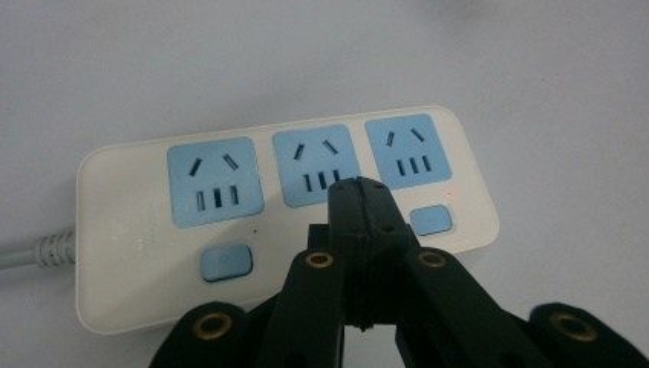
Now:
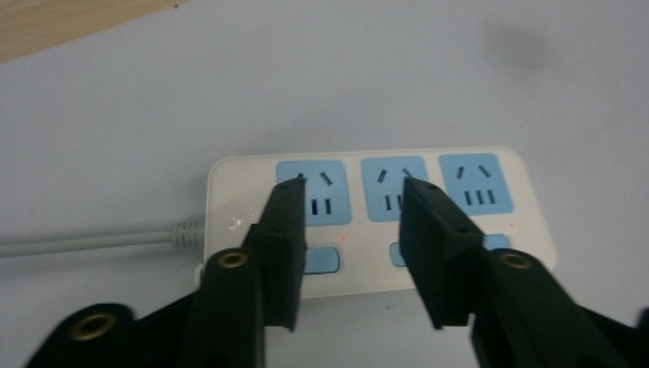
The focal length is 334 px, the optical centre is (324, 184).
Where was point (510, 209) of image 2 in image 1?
[448, 175]
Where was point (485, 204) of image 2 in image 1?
[421, 173]
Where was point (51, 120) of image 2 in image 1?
out of view
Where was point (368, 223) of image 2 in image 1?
[284, 209]
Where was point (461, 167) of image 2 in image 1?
[391, 133]
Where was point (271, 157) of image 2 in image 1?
[160, 141]
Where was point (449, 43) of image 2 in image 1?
out of view
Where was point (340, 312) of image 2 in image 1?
hidden
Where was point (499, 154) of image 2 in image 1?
[433, 114]
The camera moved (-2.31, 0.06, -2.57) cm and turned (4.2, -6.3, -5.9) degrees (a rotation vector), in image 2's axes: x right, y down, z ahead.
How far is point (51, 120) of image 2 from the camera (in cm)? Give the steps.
In image 1: out of view, so can't triangulate
Depth by eye ≈ 19.9 cm
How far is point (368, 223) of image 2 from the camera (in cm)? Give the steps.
In image 1: (284, 209)
Lens distortion: small
Without the rotation = (284, 209) rotated by (-4.2, 6.3, 5.9) degrees = (317, 231)
Parallax in x = 317 - 368 = -51 px
Pixels from centre = 317 - 324 = -7 px
Depth = (focal length × move right - pixels from centre × move ahead) / parallax = (334 × (-2.31) - (-7) × (-2.57)) / (-51) = (-771.54 - 17.99) / (-51) = -789.53 / (-51) = 15.5 cm
